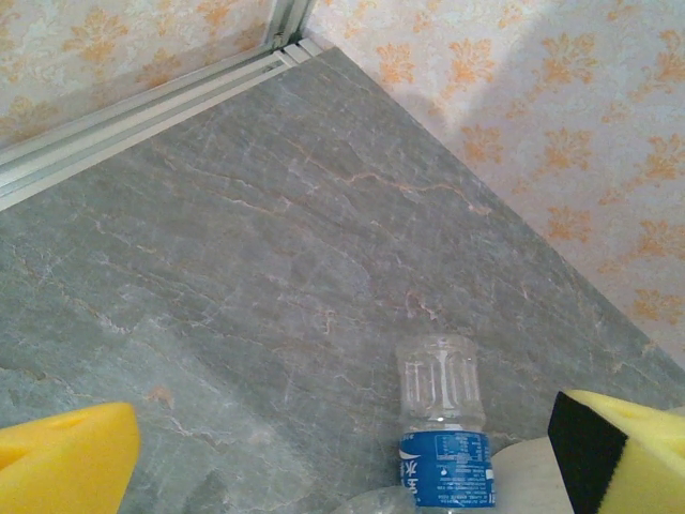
How far is the bottle at (445, 470) from the fingertips, broken down into sideways, up-down and forward-back?
A. 68 mm to the left / 174 mm down / 119 mm forward B. 68 mm to the right / 174 mm up / 119 mm forward C. 68 mm to the left / 174 mm up / 119 mm forward D. 68 mm to the right / 174 mm down / 119 mm forward
Answer: D
